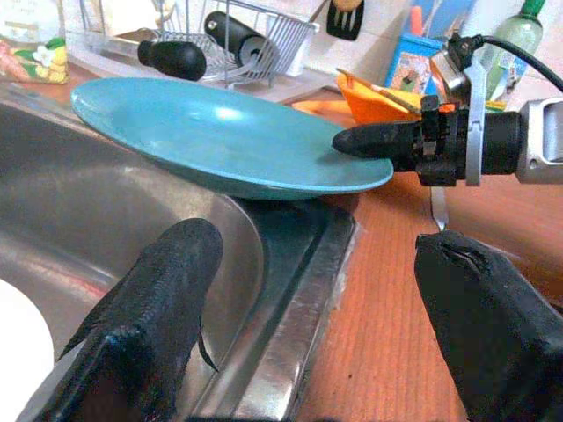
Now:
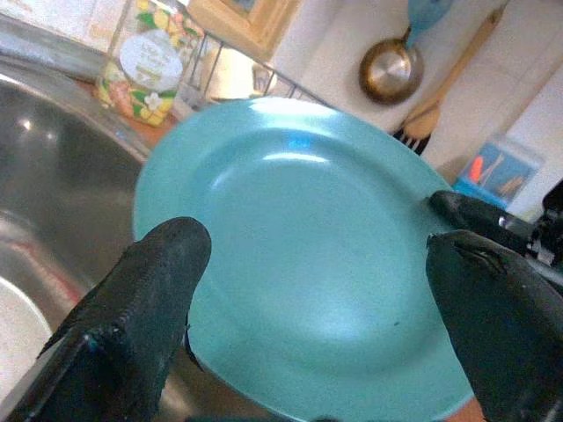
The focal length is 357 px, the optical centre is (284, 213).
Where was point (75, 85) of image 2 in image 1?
out of view
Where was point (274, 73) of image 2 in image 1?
out of view
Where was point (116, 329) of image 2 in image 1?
on the gripper
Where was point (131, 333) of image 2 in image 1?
on the gripper
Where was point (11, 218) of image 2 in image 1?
out of view
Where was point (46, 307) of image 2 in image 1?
[25, 281]
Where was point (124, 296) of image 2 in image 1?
on the gripper
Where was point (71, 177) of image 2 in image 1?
out of view
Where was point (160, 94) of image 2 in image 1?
[48, 46]
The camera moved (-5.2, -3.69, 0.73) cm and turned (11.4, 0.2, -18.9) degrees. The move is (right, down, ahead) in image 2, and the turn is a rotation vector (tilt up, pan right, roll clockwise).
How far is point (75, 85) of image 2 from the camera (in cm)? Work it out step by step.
In image 1: out of view, so can't triangulate
Depth ≈ 36.2 cm
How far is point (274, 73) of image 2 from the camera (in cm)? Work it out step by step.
In image 1: out of view, so can't triangulate
Depth ≈ 53.5 cm
